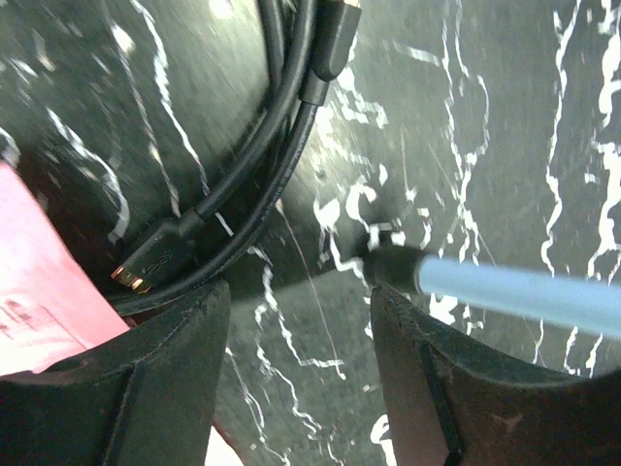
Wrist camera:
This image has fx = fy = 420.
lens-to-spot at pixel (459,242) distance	7.1 inches
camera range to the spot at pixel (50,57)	4.1 inches
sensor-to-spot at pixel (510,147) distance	6.6 inches
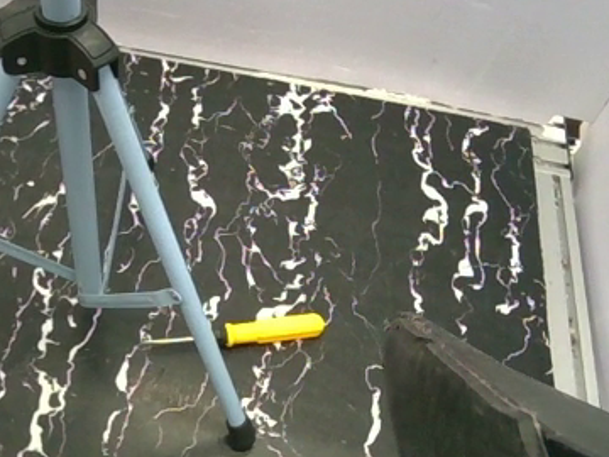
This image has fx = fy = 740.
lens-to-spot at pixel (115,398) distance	21.5 inches
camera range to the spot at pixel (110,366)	22.1 inches
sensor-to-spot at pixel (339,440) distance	22.2 inches
